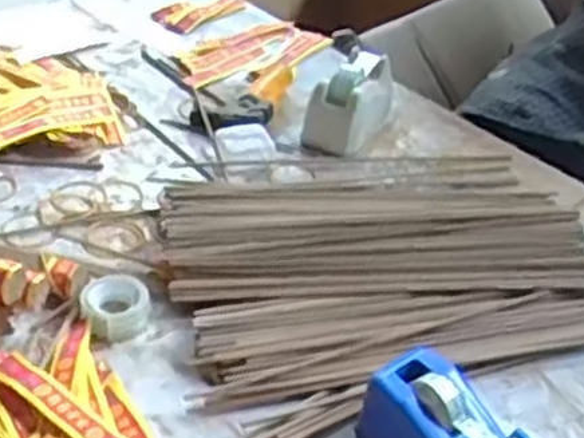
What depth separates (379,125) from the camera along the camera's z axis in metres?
0.902

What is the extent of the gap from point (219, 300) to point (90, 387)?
112mm

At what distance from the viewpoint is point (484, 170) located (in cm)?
85.6

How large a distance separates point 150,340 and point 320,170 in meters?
0.271

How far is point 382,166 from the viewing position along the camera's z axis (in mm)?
837

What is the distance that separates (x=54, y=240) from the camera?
0.712 meters

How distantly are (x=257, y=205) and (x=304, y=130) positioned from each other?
0.429 ft

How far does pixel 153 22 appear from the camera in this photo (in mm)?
1028

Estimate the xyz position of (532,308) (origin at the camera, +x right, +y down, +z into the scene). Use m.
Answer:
(0.174, 0.065, 0.698)

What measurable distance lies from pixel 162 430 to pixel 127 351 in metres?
0.068

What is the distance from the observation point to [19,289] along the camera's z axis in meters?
0.604

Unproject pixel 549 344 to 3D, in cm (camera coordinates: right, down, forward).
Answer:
(18.1, 8.8, 67.7)

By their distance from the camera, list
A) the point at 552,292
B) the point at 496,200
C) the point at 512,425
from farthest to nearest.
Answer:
the point at 496,200 > the point at 552,292 > the point at 512,425

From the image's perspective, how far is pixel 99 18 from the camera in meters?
1.035

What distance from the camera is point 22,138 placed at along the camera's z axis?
2.595 feet

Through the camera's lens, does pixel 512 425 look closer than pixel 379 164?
Yes

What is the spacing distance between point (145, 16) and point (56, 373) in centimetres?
54.3

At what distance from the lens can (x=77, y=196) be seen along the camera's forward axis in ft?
2.508

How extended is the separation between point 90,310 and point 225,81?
370mm

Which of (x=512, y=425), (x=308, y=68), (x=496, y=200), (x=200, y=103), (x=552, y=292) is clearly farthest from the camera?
(x=308, y=68)

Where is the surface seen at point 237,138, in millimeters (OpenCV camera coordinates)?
(-46, -69, 818)

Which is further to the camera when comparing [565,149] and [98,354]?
[565,149]
